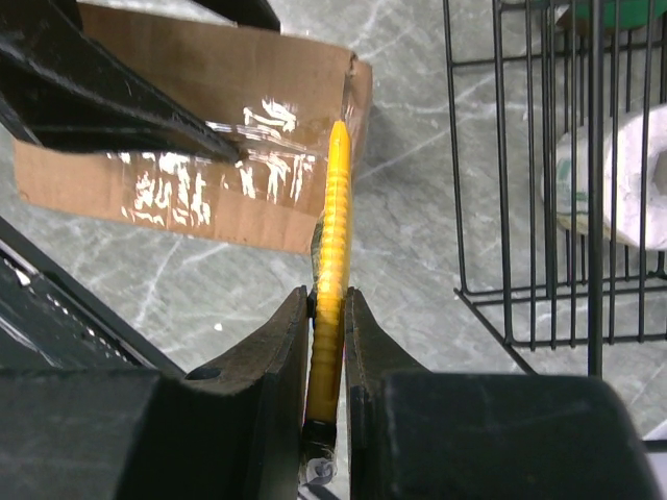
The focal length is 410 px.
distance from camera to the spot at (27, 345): 48.2 cm.
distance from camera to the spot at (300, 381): 10.8 cm.
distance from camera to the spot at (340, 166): 14.8 cm.
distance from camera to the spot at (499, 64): 24.7 cm.
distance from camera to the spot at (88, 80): 12.9 cm.
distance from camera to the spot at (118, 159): 19.9 cm.
